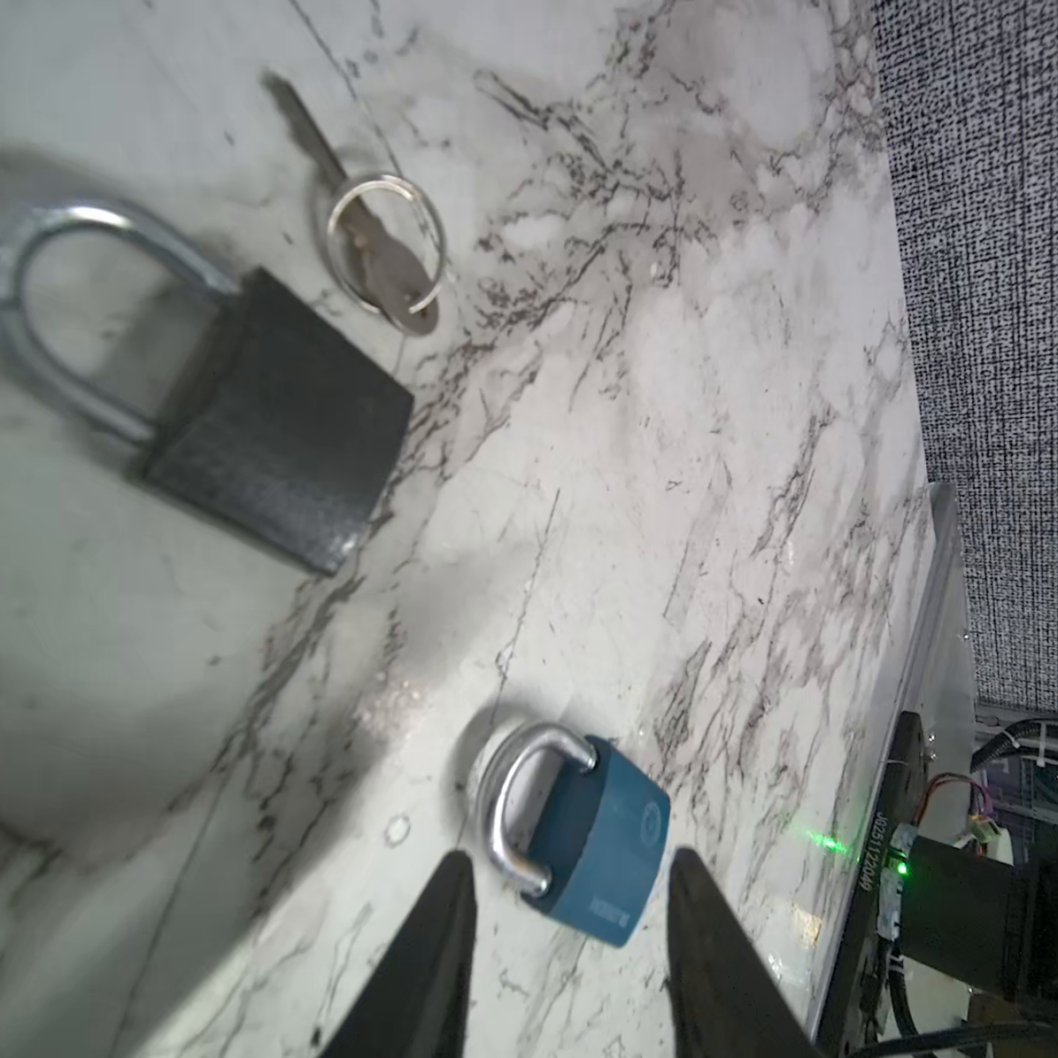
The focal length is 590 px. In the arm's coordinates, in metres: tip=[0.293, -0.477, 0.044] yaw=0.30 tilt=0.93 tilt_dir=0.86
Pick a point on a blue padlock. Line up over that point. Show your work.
Blue padlock: pixel (586, 868)
Where the gripper would land: (430, 819)
Error right in the image ≈ 0.032 m
Error up in the image ≈ -0.017 m
Image right, in the arm's axes = (cos(yaw), sin(yaw)) = (cos(0.30), sin(0.30)) = (0.955, 0.296)
Image up, in the arm's axes = (-sin(yaw), cos(yaw)) = (-0.296, 0.955)
Move = error right × image right + error up × image up = 0.032 × (0.955, 0.296) + (-0.017) × (-0.296, 0.955) = (0.036, -0.007) m
New position = tip + move = (0.293, -0.477) + (0.036, -0.007) = (0.329, -0.484) m
Length of the move = √(0.036² + (-0.007)²) = 0.037 m
Lined up to begin with (within 0.02 m)? 0.037 ≥ 0.02, so no
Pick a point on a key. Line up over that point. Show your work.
Key: pixel (392, 271)
Where the gripper would land: (430, 819)
Error right in the image ≈ -0.009 m
Error up in the image ≈ 0.095 m
Image right, in the arm's axes = (cos(yaw), sin(yaw)) = (cos(0.30), sin(0.30)) = (0.955, 0.296)
Image up, in the arm's axes = (-sin(yaw), cos(yaw)) = (-0.296, 0.955)
Move = error right × image right + error up × image up = -0.009 × (0.955, 0.296) + 0.095 × (-0.296, 0.955) = (-0.037, 0.088) m
New position = tip + move = (0.293, -0.477) + (-0.037, 0.088) = (0.256, -0.389) m
Length of the move = √((-0.037)² + 0.088²) = 0.095 m
Lined up to begin with (within 0.02 m)? 0.095 ≥ 0.02, so no
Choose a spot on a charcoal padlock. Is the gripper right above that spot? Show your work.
Charcoal padlock: pixel (274, 440)
Where the gripper would land: (430, 819)
Error right in the image ≈ -0.033 m
Error up in the image ≈ 0.065 m
Image right, in the arm's axes = (cos(yaw), sin(yaw)) = (cos(0.30), sin(0.30)) = (0.955, 0.296)
Image up, in the arm's axes = (-sin(yaw), cos(yaw)) = (-0.296, 0.955)
Move = error right × image right + error up × image up = -0.033 × (0.955, 0.296) + 0.065 × (-0.296, 0.955) = (-0.051, 0.052) m
New position = tip + move = (0.293, -0.477) + (-0.051, 0.052) = (0.242, -0.425) m
Length of the move = √((-0.051)² + 0.052²) = 0.073 m
Lined up (within 0.02 m)? 0.073 ≥ 0.02, so no
